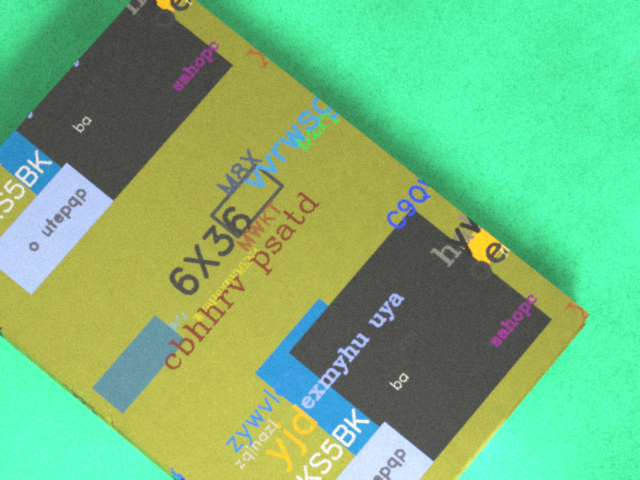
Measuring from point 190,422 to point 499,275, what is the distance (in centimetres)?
13.7

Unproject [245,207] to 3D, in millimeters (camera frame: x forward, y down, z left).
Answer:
(1161, -13, 30)

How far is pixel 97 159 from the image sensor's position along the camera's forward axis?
1.166 meters

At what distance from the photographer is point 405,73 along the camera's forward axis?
1.194 meters

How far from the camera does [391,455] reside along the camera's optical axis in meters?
1.135

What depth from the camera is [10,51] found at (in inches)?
47.10

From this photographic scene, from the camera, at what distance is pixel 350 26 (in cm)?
119.9

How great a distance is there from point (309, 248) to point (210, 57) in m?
0.090

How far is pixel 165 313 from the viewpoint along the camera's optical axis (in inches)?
45.27

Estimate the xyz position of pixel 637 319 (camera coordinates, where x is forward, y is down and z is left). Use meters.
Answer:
(1.167, 0.032, -0.129)

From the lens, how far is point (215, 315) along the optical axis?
1.150 m

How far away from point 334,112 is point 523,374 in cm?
13.2

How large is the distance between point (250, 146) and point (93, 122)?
65 millimetres

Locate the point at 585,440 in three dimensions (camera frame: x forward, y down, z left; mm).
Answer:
(1154, 81, -107)

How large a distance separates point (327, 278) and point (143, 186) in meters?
0.084

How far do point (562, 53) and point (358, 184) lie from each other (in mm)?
107

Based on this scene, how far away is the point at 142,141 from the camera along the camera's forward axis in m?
1.168

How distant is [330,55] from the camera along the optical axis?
1196mm
